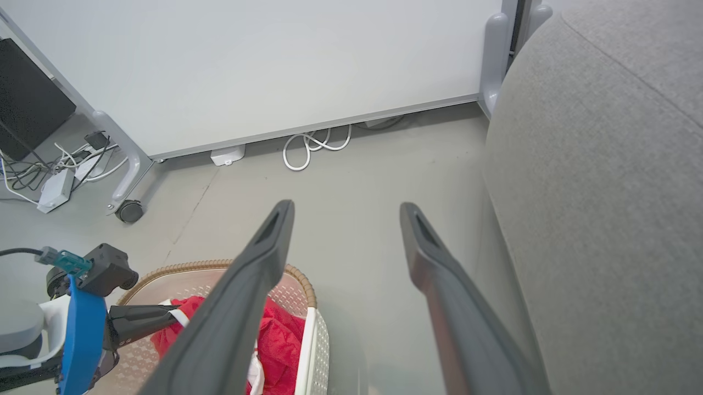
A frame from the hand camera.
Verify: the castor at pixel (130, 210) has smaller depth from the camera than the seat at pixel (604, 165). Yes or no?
No

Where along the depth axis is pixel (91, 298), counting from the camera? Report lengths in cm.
20.7

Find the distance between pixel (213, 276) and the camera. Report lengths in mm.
375

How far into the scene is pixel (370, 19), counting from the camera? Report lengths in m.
0.504

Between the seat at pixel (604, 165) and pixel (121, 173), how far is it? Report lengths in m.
1.230

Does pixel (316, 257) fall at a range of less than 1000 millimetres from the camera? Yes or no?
Yes

